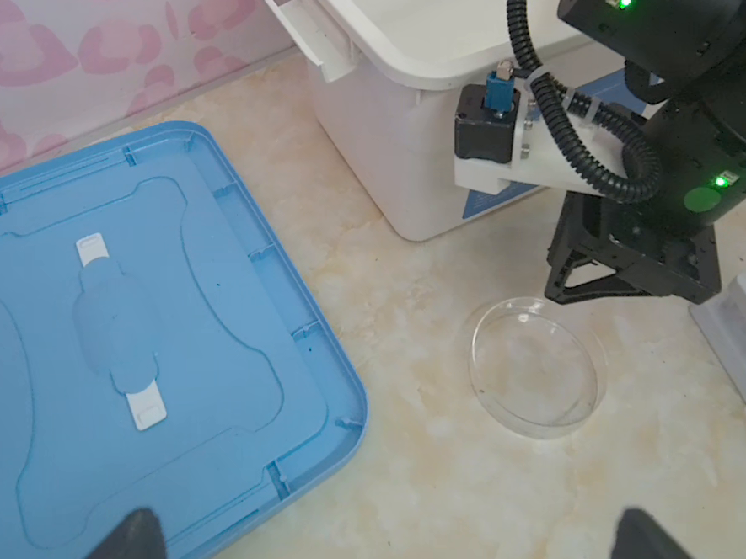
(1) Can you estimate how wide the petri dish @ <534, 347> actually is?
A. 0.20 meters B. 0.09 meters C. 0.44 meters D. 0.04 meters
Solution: B. 0.09 meters
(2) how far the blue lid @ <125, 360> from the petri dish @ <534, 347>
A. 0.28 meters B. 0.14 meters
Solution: A. 0.28 meters
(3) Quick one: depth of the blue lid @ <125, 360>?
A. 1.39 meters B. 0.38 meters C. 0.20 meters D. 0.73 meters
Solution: B. 0.38 meters
